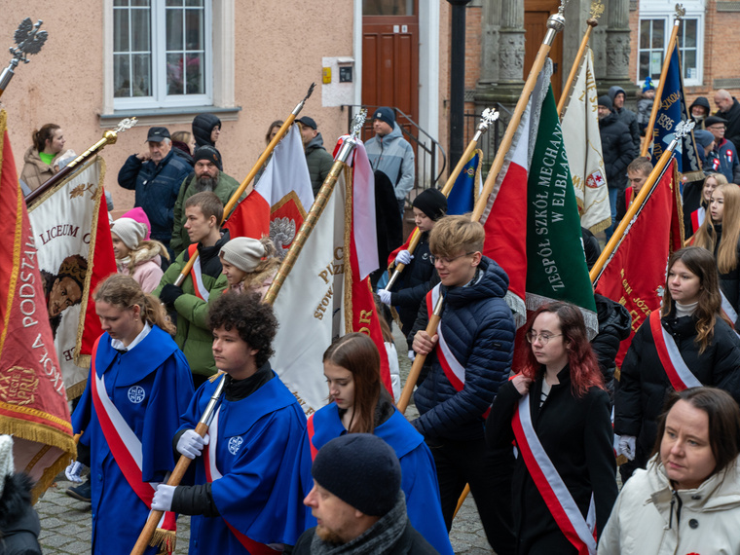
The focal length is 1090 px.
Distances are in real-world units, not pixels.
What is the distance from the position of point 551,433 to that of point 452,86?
515cm

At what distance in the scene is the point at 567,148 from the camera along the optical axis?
26.6ft

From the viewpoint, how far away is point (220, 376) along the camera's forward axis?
14.3 feet

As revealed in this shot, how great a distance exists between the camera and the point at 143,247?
6.77 m

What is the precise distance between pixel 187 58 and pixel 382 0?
3.75m

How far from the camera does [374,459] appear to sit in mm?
2781

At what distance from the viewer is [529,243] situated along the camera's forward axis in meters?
5.69

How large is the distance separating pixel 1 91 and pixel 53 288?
1.77 m

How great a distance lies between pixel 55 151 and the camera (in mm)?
9278

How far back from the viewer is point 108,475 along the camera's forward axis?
15.5 feet

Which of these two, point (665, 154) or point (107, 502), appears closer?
point (107, 502)

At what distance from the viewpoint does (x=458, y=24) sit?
9.00 meters

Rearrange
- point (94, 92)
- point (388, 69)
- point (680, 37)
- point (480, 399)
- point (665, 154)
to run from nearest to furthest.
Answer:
point (480, 399)
point (665, 154)
point (94, 92)
point (388, 69)
point (680, 37)

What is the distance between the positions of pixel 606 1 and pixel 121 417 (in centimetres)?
1657

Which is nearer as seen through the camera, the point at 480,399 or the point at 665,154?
the point at 480,399

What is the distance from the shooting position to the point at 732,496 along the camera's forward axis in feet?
10.6

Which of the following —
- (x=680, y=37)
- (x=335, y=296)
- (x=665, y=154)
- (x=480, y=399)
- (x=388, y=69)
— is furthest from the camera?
(x=680, y=37)

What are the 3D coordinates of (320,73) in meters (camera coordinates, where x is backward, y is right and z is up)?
(-15.16, -0.68, 2.83)

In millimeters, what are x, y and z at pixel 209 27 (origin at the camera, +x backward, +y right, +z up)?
(-13997, -2054, 3203)

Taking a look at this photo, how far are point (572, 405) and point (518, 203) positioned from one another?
1611 millimetres

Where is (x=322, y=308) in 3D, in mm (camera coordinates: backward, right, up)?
(-5433, -235, -153)

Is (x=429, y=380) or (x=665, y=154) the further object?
(x=665, y=154)

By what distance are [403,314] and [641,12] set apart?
1570 centimetres
